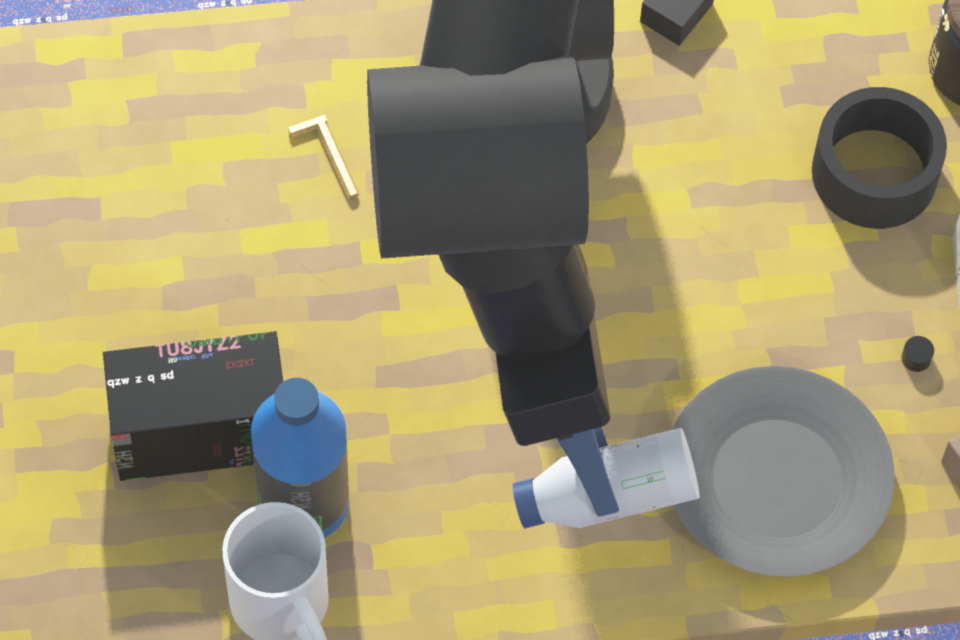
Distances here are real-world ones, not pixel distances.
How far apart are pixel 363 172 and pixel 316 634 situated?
0.409 metres

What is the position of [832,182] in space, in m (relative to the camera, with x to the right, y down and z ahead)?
(0.263, -0.103, 2.379)

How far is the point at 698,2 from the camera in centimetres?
245.9

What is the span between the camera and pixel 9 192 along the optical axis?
240.3 cm

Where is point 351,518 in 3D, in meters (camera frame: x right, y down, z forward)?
(-0.092, 0.143, 2.289)

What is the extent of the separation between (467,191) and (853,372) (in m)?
0.672

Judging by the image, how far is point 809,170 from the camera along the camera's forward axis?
2.426m

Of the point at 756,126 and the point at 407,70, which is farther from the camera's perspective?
the point at 756,126

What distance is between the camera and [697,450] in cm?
230.7

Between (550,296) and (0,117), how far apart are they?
0.733m

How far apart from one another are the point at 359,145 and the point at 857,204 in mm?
380

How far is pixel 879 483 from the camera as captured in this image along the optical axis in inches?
90.25

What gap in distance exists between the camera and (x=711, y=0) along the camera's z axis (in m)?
2.480

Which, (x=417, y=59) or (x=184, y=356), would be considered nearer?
(x=184, y=356)

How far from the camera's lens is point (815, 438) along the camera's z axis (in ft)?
7.614

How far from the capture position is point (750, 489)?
2.302 meters

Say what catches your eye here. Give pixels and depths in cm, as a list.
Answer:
- cap (917,353): 234.1 cm
- plate (784,471): 230.8 cm

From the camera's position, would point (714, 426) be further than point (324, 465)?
Yes
